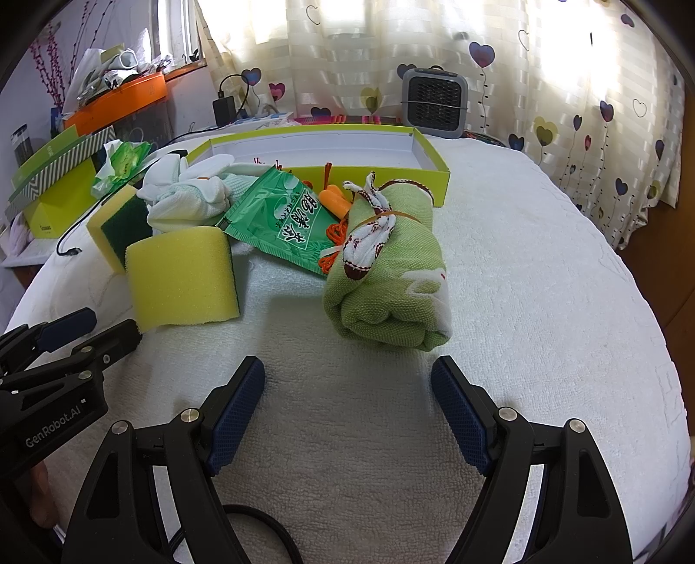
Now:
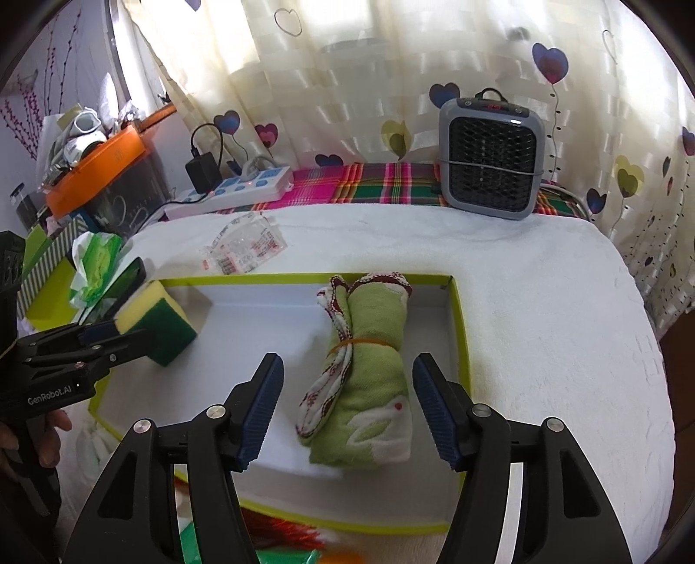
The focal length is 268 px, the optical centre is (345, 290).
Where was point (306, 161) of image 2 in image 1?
[303, 112]
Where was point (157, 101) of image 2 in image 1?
[182, 59]
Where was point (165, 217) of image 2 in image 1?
hidden
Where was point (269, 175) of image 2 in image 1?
[278, 115]
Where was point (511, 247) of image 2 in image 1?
[447, 141]
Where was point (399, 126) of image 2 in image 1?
[374, 91]
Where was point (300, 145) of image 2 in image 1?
[302, 98]
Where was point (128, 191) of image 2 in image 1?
[147, 125]
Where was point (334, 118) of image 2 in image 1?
[330, 82]
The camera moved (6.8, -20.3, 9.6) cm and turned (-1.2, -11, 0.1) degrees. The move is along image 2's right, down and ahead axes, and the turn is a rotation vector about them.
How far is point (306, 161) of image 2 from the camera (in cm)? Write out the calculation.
Same point in image 1: (303, 112)
Lens distortion: too large to triangulate
Depth ≈ 41.9 cm
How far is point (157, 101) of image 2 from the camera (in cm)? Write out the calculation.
Same point in image 1: (182, 59)
Lens distortion: too large to triangulate
Depth ≈ 38.5 cm
